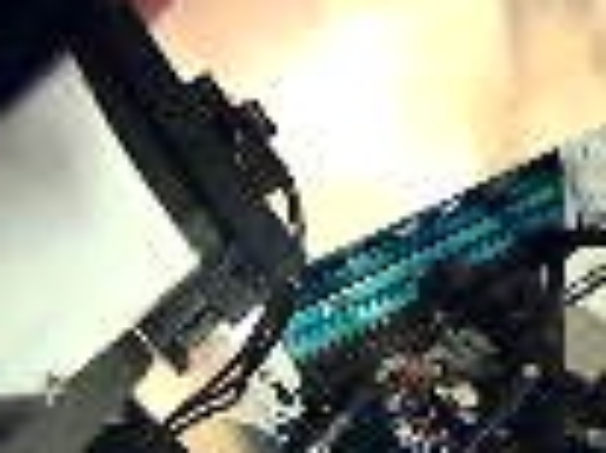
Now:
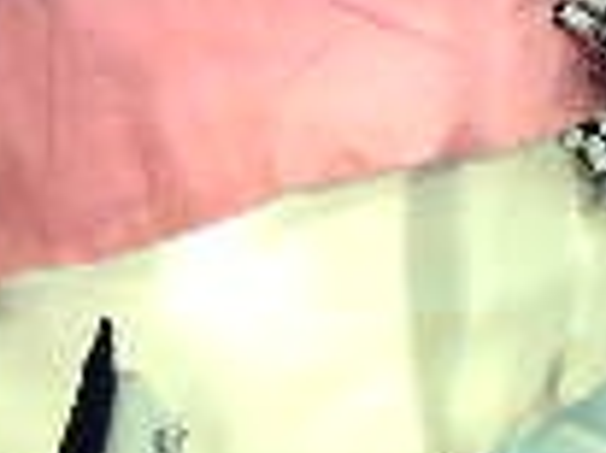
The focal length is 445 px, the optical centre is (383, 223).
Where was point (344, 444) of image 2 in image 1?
[374, 85]
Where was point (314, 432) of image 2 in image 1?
[336, 65]
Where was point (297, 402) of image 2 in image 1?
[308, 25]
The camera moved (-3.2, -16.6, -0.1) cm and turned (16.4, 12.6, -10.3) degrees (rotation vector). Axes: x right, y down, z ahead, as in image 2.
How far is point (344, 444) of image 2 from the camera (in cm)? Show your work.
In image 1: (374, 85)
Lens distortion: too large to triangulate
Depth by eye ≈ 29.0 cm
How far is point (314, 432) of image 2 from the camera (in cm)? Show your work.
In image 1: (336, 65)
Lens distortion: too large to triangulate
Depth by eye ≈ 27.4 cm
